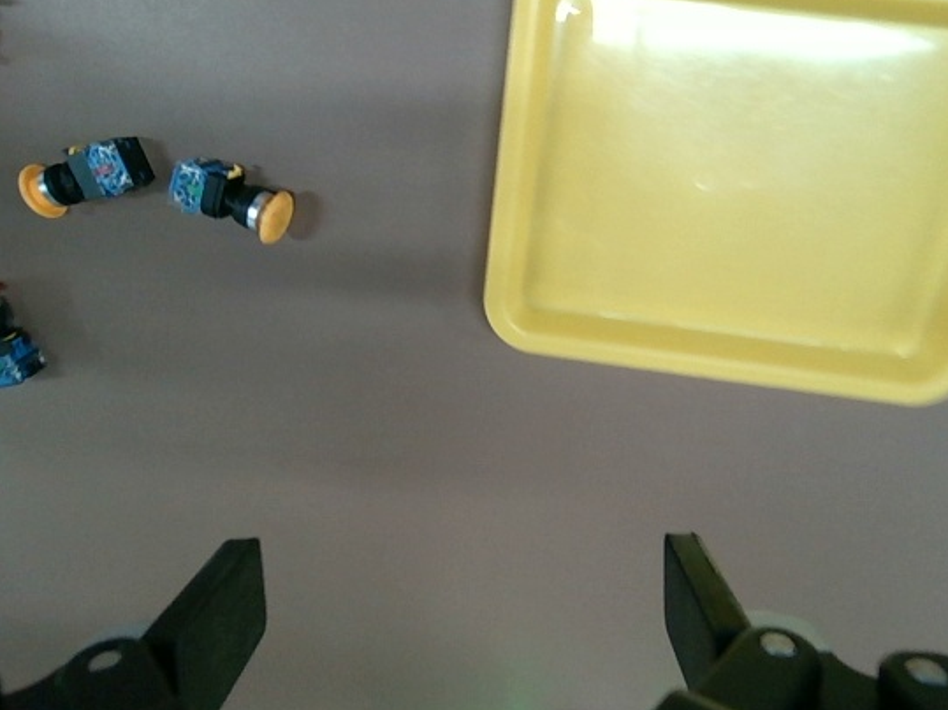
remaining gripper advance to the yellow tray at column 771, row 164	0.294 m
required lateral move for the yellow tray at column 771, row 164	right
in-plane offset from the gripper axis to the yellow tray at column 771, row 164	right: 0.185 m, up: 0.115 m
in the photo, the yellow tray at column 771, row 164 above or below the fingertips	above
